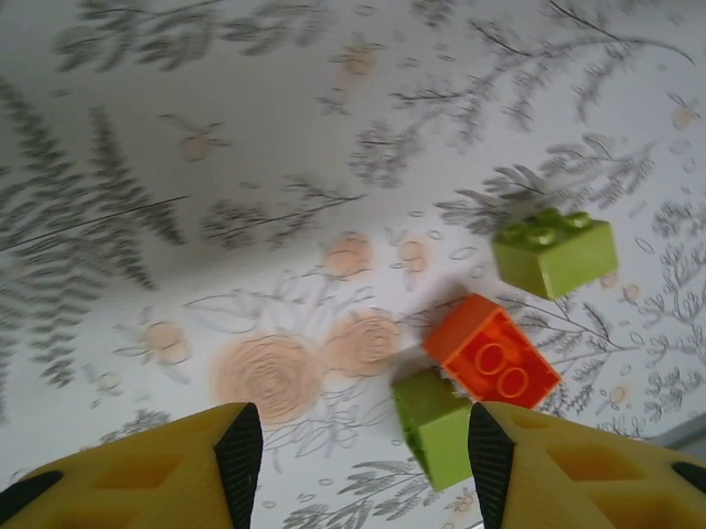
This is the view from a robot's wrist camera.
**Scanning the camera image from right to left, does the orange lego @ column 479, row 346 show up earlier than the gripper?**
Yes.

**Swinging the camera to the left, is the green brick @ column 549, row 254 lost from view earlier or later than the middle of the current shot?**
Earlier.

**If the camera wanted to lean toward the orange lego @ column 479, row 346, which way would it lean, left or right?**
Right.

